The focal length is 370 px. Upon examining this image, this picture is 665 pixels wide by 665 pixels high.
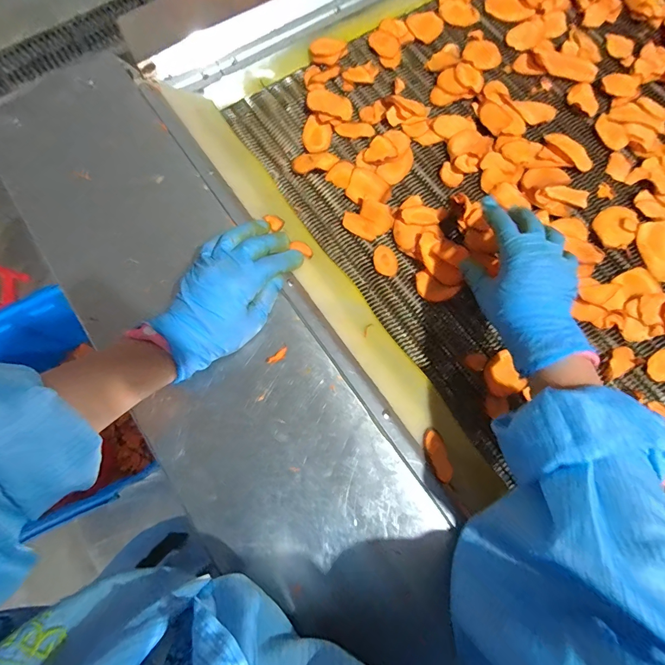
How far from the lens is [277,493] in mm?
326

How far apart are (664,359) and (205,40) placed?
66.1 centimetres

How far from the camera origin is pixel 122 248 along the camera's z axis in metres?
0.388

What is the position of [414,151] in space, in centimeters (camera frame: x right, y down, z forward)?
(10.4, -23.1, 47.4)

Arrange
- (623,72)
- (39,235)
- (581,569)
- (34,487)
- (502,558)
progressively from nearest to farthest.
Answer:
(581,569)
(34,487)
(502,558)
(39,235)
(623,72)

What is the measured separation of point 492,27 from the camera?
1.743ft

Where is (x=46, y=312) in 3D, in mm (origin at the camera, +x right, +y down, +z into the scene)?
(-791, -55, 1030)

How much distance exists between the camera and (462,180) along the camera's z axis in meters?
0.465

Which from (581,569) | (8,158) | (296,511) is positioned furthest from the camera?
(8,158)

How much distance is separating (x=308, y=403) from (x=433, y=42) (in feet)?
1.730

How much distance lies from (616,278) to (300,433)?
40.5cm

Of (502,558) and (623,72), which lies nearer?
(502,558)

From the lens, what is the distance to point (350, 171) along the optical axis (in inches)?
18.25

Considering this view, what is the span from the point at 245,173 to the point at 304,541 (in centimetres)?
39.4

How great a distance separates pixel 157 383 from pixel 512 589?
0.310 meters

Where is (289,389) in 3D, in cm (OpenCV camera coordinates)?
(-4.1, 5.4, 35.3)

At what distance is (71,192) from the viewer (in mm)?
417

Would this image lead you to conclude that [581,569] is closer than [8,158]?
Yes

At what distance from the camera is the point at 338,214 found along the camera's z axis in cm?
46.5

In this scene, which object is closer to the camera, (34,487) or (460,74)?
(34,487)

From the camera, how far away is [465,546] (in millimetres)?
302

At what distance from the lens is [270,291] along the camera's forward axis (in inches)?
14.05

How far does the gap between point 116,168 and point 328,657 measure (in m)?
0.496
